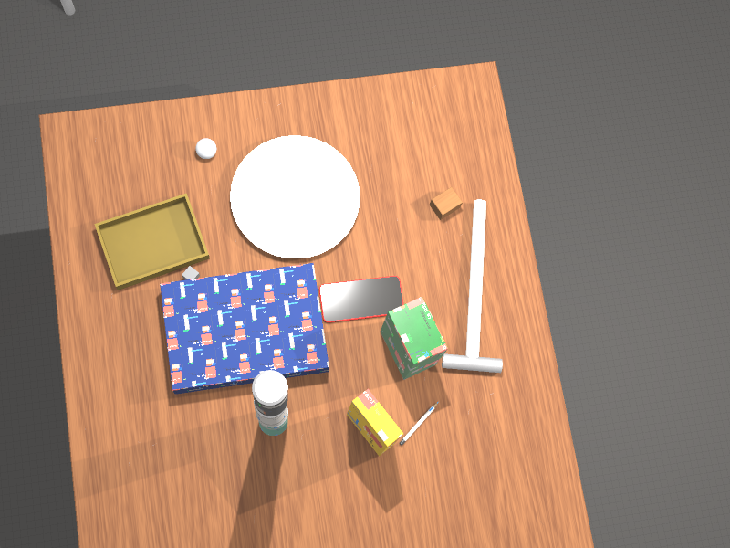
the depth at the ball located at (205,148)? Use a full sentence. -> The estimated depth of the ball located at (205,148) from the camera is 211cm.
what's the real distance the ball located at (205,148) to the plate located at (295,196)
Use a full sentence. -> The distance from the ball located at (205,148) to the plate located at (295,196) is 19cm.
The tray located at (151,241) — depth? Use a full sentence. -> Measured from the camera, the tray located at (151,241) is 209cm away.
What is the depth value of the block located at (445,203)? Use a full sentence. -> The distance from the camera to the block located at (445,203) is 212cm.
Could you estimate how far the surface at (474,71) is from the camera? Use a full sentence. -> The surface at (474,71) lies at roughly 223cm from the camera.
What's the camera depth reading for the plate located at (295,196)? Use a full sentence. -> The plate located at (295,196) is at a depth of 213cm.
